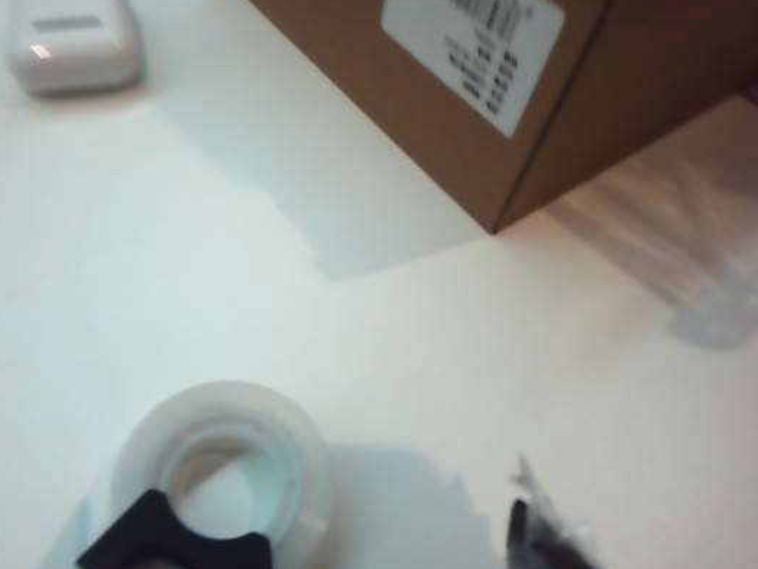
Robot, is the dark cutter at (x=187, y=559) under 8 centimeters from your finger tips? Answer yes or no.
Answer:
Yes.
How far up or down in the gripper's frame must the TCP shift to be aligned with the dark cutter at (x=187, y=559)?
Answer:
3.3 centimeters down.
